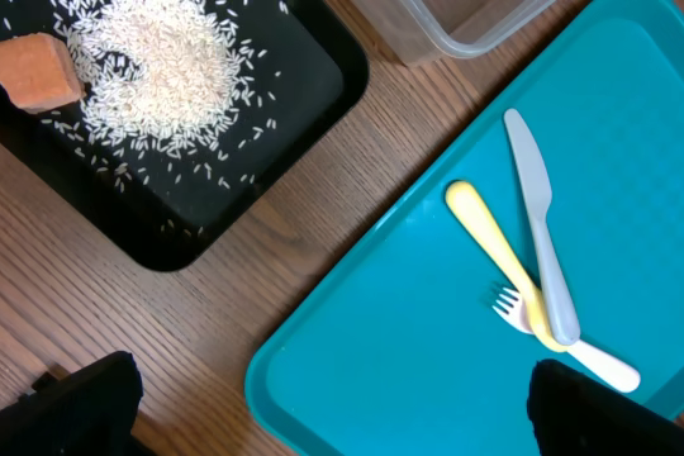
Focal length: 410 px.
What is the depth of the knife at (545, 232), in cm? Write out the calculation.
Actual size ≈ 17.8 cm
Opposite edges: (518, 113), (570, 343)
Size in pixels = √((570 - 518)² + (343 - 113)²) = 236 px
Depth = focal length × actual size / size in pixels = 410 × 17.8 / 236 = 30.9 cm
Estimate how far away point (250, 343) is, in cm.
30.9
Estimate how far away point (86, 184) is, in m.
0.268
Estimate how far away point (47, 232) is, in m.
0.278
